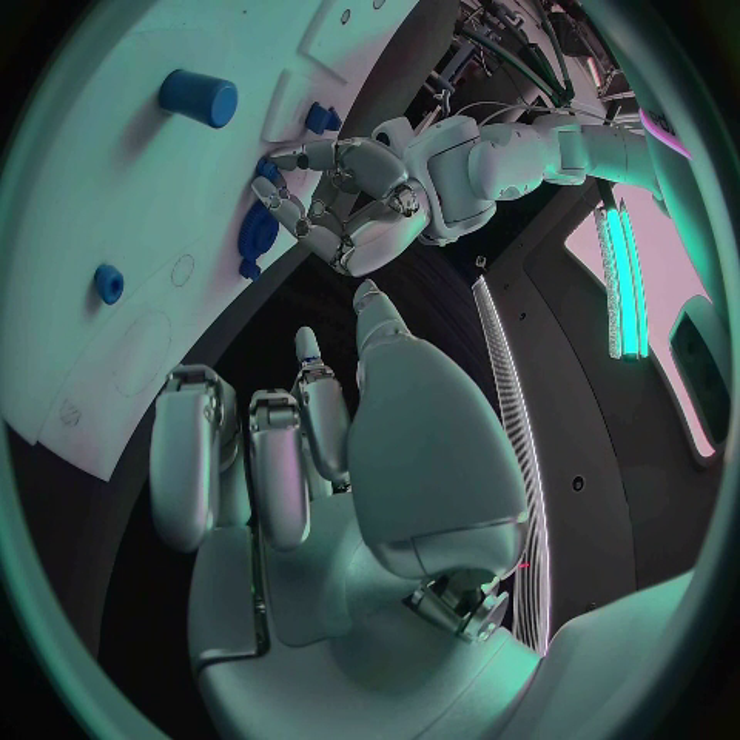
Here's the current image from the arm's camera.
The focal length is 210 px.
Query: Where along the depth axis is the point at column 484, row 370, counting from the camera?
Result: I'd estimate 194.9cm.
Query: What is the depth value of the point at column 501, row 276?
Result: The point at column 501, row 276 sits about 237.5cm away.
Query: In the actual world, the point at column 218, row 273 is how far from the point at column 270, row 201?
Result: Around 8.4cm, point to point.
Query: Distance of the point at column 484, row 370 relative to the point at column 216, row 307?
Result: Close to 225.5cm.
